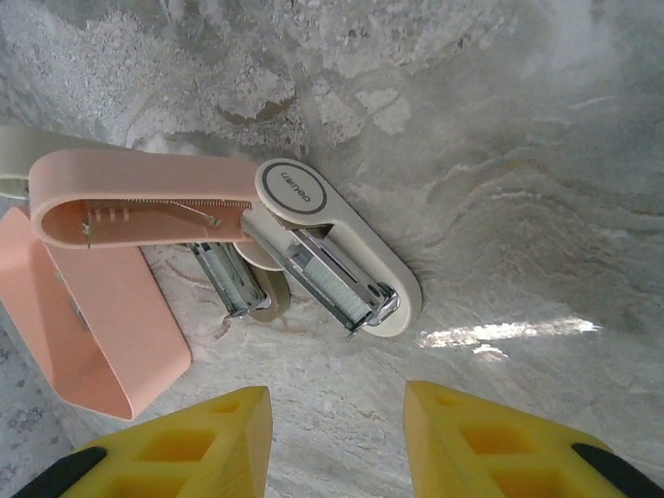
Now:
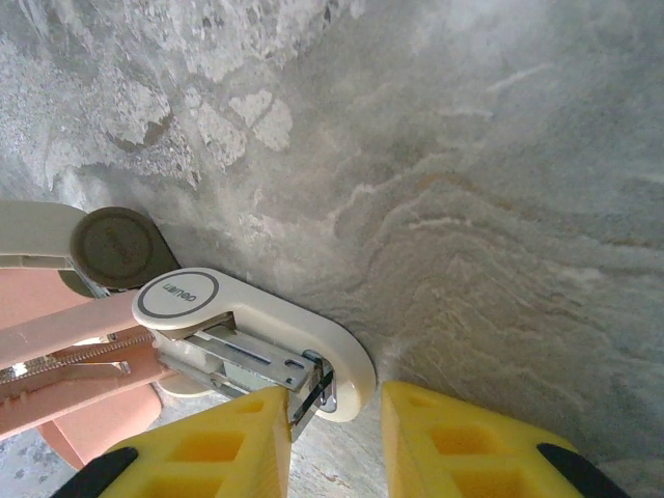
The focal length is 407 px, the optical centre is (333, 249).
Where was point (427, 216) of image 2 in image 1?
[508, 190]
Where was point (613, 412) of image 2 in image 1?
[621, 333]
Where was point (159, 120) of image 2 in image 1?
[279, 101]
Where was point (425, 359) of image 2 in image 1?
[483, 300]
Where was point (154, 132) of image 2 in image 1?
[270, 110]
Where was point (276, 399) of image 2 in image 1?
moved
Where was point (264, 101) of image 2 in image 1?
[389, 96]
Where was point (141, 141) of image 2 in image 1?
[253, 116]
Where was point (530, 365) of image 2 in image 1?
[566, 301]
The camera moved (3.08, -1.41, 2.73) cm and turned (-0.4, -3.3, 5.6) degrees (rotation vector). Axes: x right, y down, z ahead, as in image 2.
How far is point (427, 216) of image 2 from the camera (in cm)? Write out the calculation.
Match in image 1: (508, 190)
Lens distortion: small
With the camera's turn undone = (508, 190) rotated by (0.4, 3.3, -5.6) degrees = (530, 167)
Parallax in x = 530 − 427 = 103 px
Pixels from centre = 530 − 333 = 197 px
Depth = (focal length × move right − pixels from centre × move ahead) ÷ parallax = (407 × 3.08 − 197 × 2.73) ÷ 103 = (1253.56 − 537.81) ÷ 103 = 715.75 ÷ 103 = 6.9 cm
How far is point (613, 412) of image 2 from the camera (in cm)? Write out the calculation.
Match in image 1: (621, 333)
Lens distortion: small
With the camera's turn undone = (621, 333) rotated by (0.4, 3.3, -5.6) degrees = (664, 303)
Parallax in y = 303 − 412 = -109 px
Pixels from centre = 303 − 249 = 54 px
Depth = (focal length × move down − pixels from centre × move ahead) ÷ parallax = (407 × (-1.41) − 54 × 2.73) ÷ (-109) = (-573.87 − 147.42) ÷ (-109) = -721.29 ÷ (-109) = 6.6 cm
